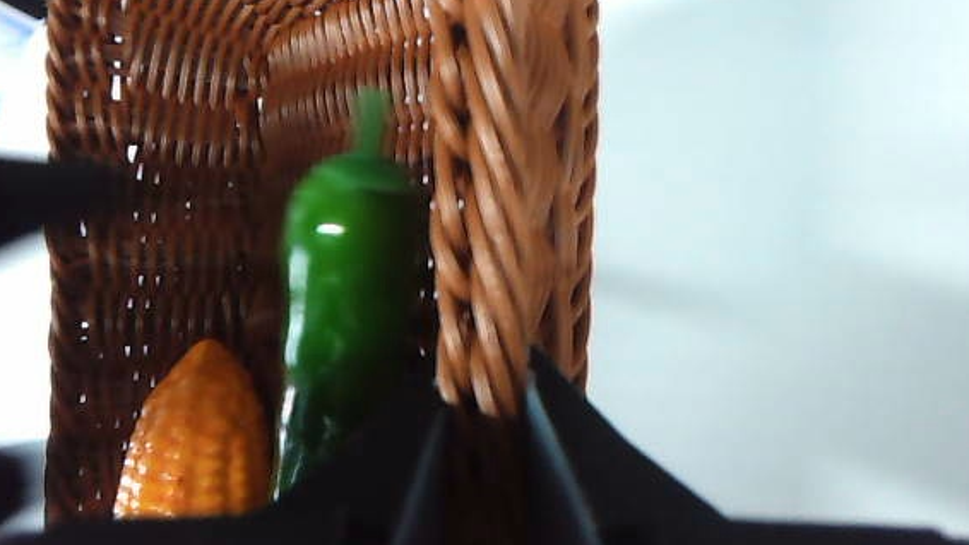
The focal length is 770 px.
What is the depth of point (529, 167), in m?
0.112
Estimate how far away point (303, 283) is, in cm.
18.5
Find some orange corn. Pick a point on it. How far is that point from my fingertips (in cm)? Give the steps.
Where the fingertips would meet: at (492, 406), depth ~ 12.3 cm
Orange corn: at (196, 461), depth ~ 20.0 cm
Forward = object depth - fingertip depth = 20.0 - 12.3 = 7.7 cm
Right of the fingertips ~ -7.6 cm
Down from the fingertips ~ 3.3 cm
Distance = sqrt(forward**2 + right**2 + down**2) = sqrt(7.7**2 + (-7.6)**2 + 3.3**2) = 11.3 cm
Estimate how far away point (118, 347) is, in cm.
23.8
